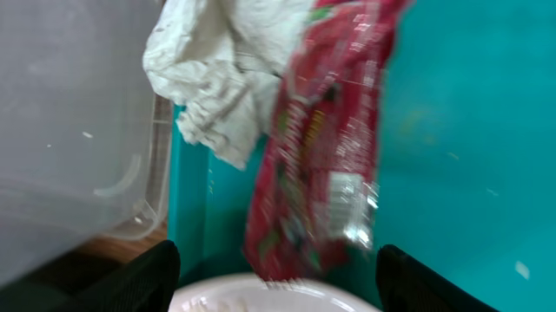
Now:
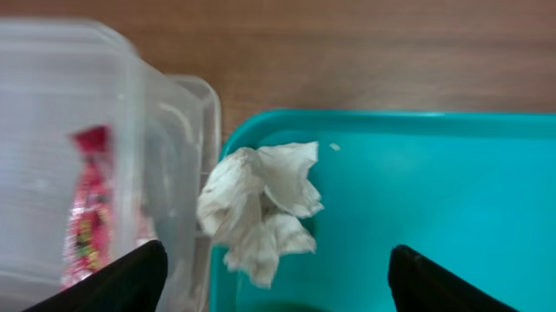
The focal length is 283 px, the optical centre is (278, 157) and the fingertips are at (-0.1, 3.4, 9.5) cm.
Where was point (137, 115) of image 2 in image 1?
out of view
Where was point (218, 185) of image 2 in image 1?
[172, 22]
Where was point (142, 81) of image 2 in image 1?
out of view
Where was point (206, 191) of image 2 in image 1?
[157, 30]
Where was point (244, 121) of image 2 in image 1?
out of view
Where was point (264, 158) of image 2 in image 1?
out of view
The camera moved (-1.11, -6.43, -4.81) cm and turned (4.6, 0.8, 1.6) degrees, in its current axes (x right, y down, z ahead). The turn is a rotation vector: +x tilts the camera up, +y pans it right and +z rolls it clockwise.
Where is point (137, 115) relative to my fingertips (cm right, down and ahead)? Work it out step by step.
In image 1: out of view, so can't triangulate
Estimated depth ~ 21.9 cm
Right of the camera = (x - centre x) * depth / focal length = (137 - 278) * 21.9 / 283 = -10.9 cm
Down from the camera = (y - centre y) * depth / focal length = (115 - 157) * 21.9 / 283 = -3.3 cm
From the fingertips = (right, down, depth) - fingertips = (-10.9, -3.3, 21.9) - (-0.1, 3.4, 9.5) = (-10.8, -6.7, 12.4) cm
Would closing now pinch that exact spot? no
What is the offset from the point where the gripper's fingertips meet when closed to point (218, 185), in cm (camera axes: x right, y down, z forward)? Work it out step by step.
In image 1: (172, 22)
Lens distortion: small
Without the rotation = (172, 22) rotated by (-4.6, -0.8, -1.6) degrees = (168, 51)
Shift in y = 51 - 185 = -134 px
Pixels from centre = 51 - 157 = -106 px
Depth = (focal length * move down - pixels from centre * move ahead) / shift = (283 * (-6.43) - (-106) * (-4.81)) / (-134) = (-1819.69 - 509.86) / (-134) = -2329.55 / (-134) = 17.4 cm
Right of the camera = (x - centre x) * depth / focal length = (218 - 278) * 17.4 / 283 = -3.7 cm
Down from the camera = (y - centre y) * depth / focal length = (185 - 157) * 17.4 / 283 = 1.7 cm
From the fingertips = (right, down, depth) - fingertips = (-3.7, 1.7, 17.4) - (-0.1, 3.4, 9.5) = (-3.6, -1.7, 7.9) cm
Would closing now pinch that exact spot? no
